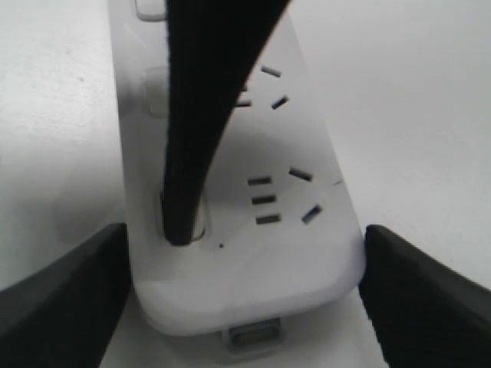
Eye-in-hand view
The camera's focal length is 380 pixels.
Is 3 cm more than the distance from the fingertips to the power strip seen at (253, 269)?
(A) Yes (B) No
(A) Yes
